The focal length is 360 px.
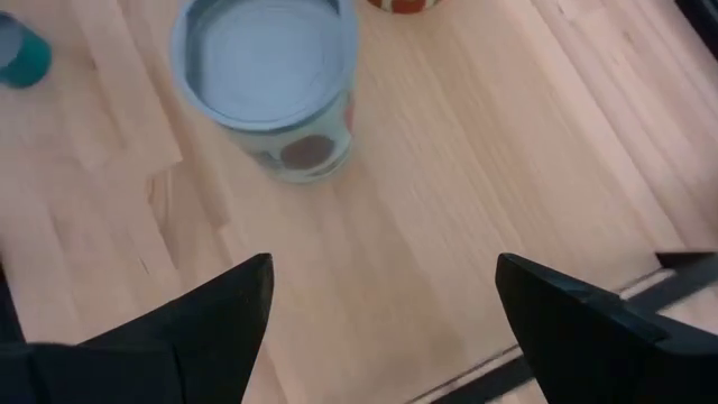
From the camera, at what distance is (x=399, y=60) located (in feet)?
0.69

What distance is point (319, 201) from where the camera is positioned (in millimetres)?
196

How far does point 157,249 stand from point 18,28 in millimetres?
254

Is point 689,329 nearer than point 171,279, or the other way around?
point 689,329

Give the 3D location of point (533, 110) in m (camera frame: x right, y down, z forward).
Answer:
(0.176, -0.094, 0.360)

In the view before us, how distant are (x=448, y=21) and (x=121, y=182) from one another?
0.33 m

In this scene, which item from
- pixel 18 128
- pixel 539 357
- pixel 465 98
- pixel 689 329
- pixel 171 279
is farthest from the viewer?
pixel 18 128

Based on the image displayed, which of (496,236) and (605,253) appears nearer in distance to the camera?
(496,236)

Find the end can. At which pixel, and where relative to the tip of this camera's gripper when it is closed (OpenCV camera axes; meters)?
(269, 77), offset (-0.040, -0.063, 0.016)

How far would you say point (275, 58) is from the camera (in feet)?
0.42

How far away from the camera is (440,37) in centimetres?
21.2

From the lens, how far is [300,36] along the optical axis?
5.04 inches

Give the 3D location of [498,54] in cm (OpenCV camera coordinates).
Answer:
(14.6, -15.5, 37.1)

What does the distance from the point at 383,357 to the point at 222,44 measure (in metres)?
0.16

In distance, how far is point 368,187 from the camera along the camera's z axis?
19.7 centimetres

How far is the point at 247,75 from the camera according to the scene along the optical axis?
126 mm

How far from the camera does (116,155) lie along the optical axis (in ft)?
1.17

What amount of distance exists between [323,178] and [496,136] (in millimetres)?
99
